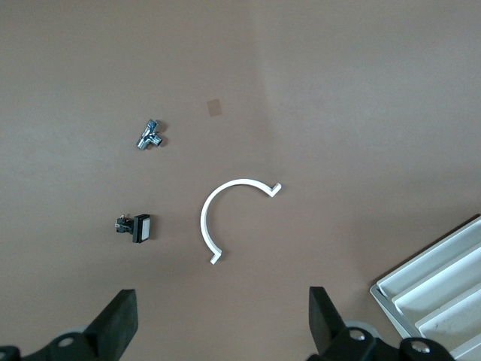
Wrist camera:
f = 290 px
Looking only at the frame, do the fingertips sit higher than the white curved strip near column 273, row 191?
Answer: No
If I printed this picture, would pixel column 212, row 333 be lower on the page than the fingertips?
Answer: Yes
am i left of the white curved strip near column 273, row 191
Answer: Yes
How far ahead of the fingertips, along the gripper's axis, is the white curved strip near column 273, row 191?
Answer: Approximately 38.4 centimeters
